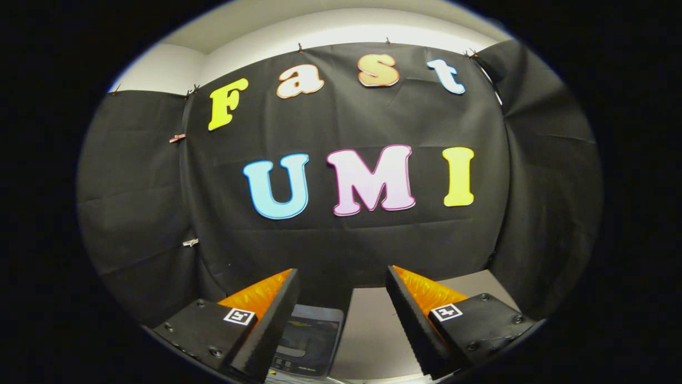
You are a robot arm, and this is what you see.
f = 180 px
| the surface at (355, 101) range from camera (centimeters) | 75.5 |
| viewer distance to the surface at (299, 105) (centimeters) | 77.9 |
| the surface at (454, 170) z-depth (centimeters) | 71.8 |
